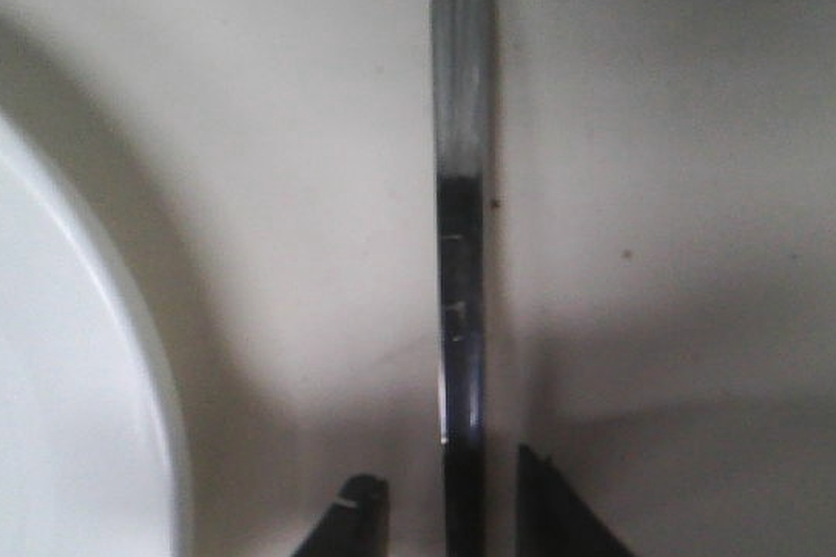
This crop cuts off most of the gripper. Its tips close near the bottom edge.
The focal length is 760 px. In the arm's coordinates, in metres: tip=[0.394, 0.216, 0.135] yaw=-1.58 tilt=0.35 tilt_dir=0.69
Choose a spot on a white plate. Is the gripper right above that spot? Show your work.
White plate: at (67, 452)
Going straight down, the gripper lands at: (474, 508)
Error right in the image: about -0.072 m
Error up in the image: about 0.009 m
Image right, in the arm's axes = (cos(yaw), sin(yaw)) = (cos(-1.58), sin(-1.58)) = (-0.009, -1.000)
Image up, in the arm's axes = (-sin(yaw), cos(yaw)) = (1.000, -0.009)
Move = error right * image right + error up * image up = -0.072 * (-0.009, -1.000) + 0.009 * (1.000, -0.009) = (0.010, 0.072) m
Goal = tip + move = (0.394, 0.216) + (0.010, 0.072) = (0.404, 0.288) m
Distance to move = sqrt(0.010^2 + 0.072^2) = 0.073 m
Lined up (within 0.02 m)? 0.073 >= 0.02, so no
